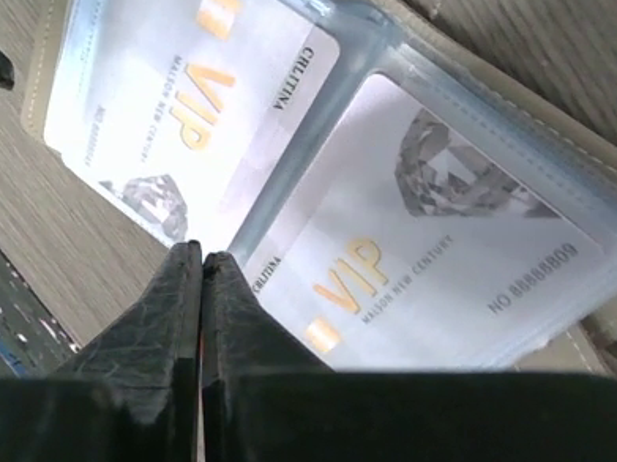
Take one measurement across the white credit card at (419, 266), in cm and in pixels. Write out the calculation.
Physical size: about 6.0 cm
Endpoints: (303, 177), (527, 349)
Apparent size = sqrt((527 - 303)^2 + (349 - 177)^2) = 282 px
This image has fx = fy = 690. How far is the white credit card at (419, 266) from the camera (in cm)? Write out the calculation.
Distance = focal length * physical size / apparent size = 690 * 6.0 / 282 = 14.7 cm
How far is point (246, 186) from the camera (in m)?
0.17
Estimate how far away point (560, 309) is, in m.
0.13
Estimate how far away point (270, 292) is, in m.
0.18
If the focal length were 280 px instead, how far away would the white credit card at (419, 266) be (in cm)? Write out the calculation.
Distance = focal length * physical size / apparent size = 280 * 6.0 / 282 = 6.0 cm
